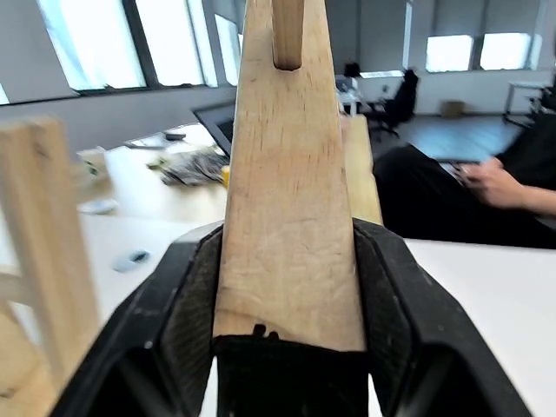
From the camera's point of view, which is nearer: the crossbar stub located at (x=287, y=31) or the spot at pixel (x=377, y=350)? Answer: the spot at pixel (x=377, y=350)
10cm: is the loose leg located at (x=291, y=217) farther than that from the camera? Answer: no
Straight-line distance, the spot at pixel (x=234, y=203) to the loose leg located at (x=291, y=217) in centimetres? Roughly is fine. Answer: approx. 2cm
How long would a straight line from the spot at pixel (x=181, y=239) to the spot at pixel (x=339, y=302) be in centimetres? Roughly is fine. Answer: approx. 5cm
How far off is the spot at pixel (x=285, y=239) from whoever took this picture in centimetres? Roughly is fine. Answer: approx. 8cm
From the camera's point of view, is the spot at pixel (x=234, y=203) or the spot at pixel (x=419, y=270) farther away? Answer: the spot at pixel (x=234, y=203)
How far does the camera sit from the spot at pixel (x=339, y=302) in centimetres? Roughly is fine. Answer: approx. 7cm
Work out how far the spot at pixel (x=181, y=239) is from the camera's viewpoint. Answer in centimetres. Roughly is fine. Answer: approx. 8cm
